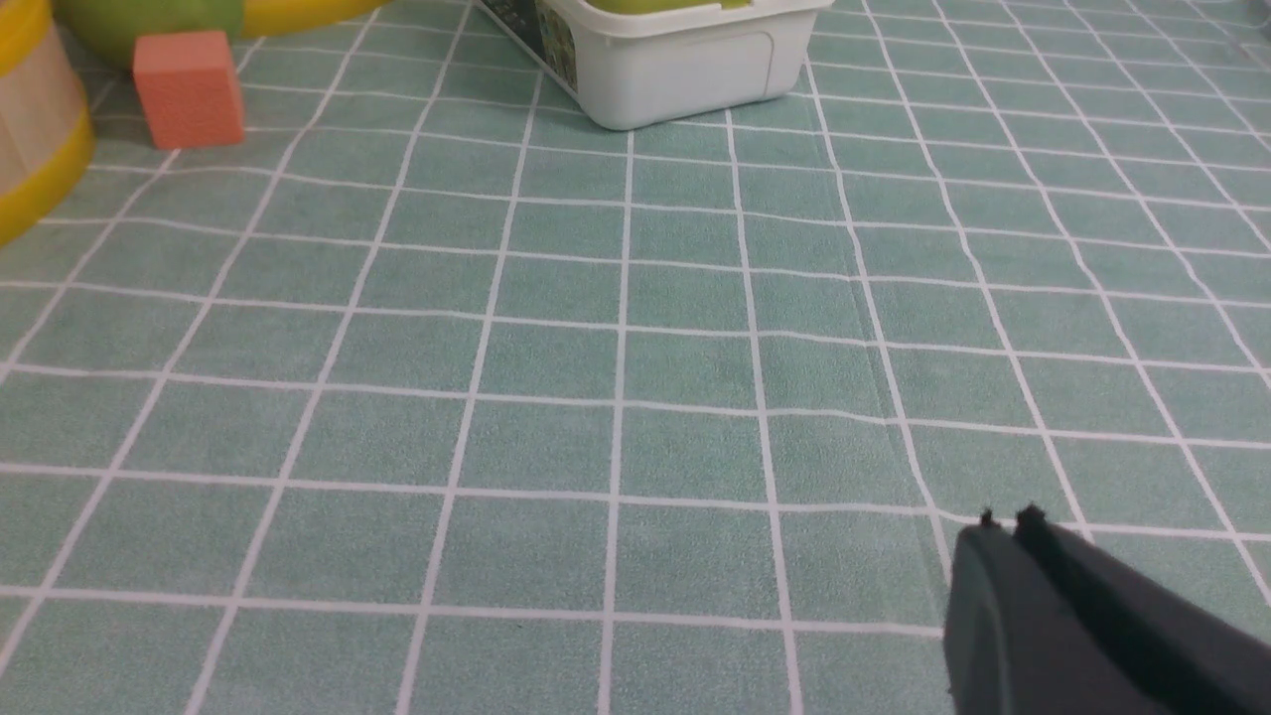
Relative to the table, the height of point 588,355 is 0.000 m.
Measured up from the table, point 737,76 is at 0.020 m.
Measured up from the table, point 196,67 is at 0.037 m.
